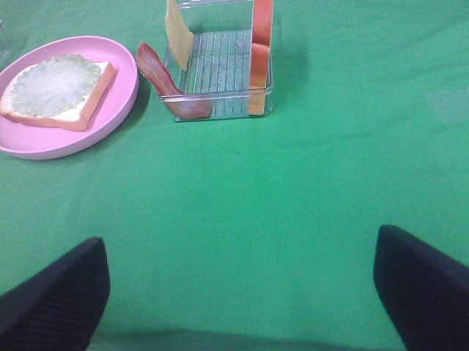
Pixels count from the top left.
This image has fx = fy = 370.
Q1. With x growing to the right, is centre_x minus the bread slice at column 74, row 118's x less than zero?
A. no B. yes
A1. A. no

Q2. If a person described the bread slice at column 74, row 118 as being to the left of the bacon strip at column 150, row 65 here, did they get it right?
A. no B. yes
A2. B. yes

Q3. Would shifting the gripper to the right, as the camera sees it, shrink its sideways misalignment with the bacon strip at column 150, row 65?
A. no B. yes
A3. A. no

